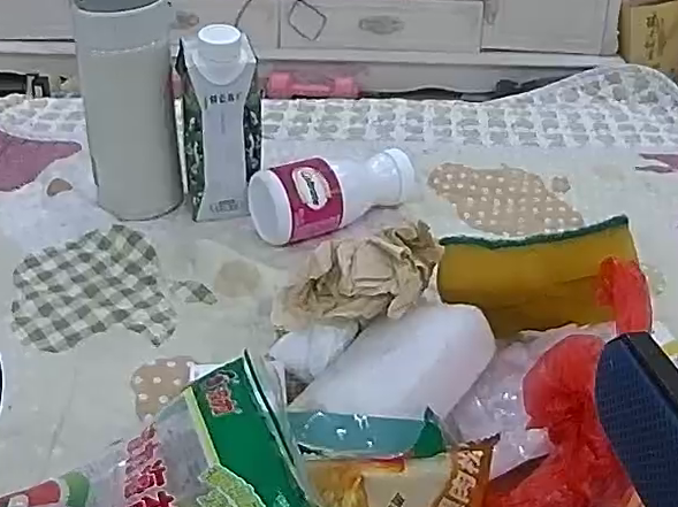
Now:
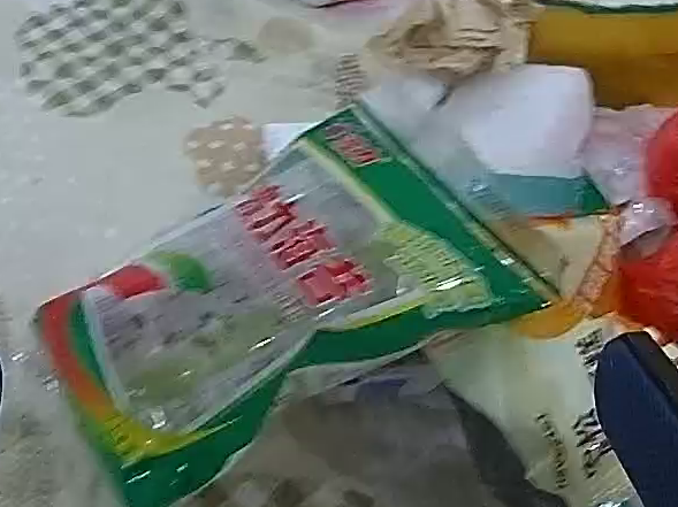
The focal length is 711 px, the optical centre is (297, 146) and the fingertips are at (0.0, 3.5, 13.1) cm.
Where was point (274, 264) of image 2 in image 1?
[124, 493]
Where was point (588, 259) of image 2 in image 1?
[434, 494]
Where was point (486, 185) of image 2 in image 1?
[359, 427]
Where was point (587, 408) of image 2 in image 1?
out of view
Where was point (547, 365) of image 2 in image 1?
out of view
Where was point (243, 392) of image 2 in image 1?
out of view
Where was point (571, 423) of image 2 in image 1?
out of view
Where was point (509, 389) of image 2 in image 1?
out of view
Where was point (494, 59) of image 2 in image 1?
[389, 304]
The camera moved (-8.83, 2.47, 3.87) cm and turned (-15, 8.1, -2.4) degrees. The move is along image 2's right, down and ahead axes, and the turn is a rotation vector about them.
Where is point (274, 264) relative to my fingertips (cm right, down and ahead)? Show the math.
In image 1: (124, 493)
Lens distortion: too large to triangulate
Depth: about 18.8 cm
Right of the camera = (x - centre x) * depth / focal length = (274 - 297) * 18.8 / 711 = -0.6 cm
Down from the camera = (y - centre y) * depth / focal length = (264 - 146) * 18.8 / 711 = 3.1 cm
Offset = (right, down, depth) - fingertips = (-0.6, 3.1, 18.8) - (0.0, 3.5, 13.1) = (-0.6, -0.4, 5.7) cm
Between the fingers? no
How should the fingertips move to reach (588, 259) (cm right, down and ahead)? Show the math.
In image 1: (434, 494)
Lens distortion: noticeable, but triangulation still works here
With the camera's turn undone = (434, 494) rotated by (15, -8.1, 2.4) degrees = (315, 284)
Disparity in x = 315 - 588 = -273 px
Pixels from centre = 315 - 297 = 18 px
Depth = (focal length * move right - pixels from centre * move ahead) / disparity = (711 * (-8.83) - 18 * 3.87) / (-273) = (-6278.13 - 69.66) / (-273) = -6347.79 / (-273) = 23.3 cm
Right of the camera: about 10.2 cm
Down from the camera: about 4.0 cm
Offset = (right, down, depth) - fingertips = (10.2, 4.0, 23.3) - (0.0, 3.5, 13.1) = (10.2, 0.5, 10.2) cm
Between the fingers? no
